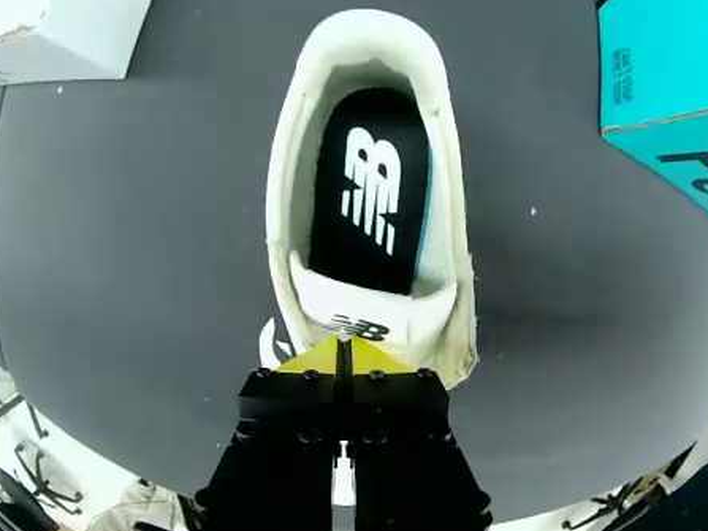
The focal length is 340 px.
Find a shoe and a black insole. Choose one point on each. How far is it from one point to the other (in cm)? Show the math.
Shoe: at (366, 221), depth ~ 17.0 cm
Black insole: at (373, 162), depth ~ 16.1 cm
Difference in the image plane ~ 2.9 cm
Depth difference = 17.0 - 16.1 = 0.9 cm
Straight-line distance = sqrt(difference in the image plane**2 + depth difference**2) = sqrt(2.9**2 + 0.9**2) = 3.0 cm
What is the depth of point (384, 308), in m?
0.124
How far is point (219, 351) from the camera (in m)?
0.215
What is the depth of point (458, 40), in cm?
19.9
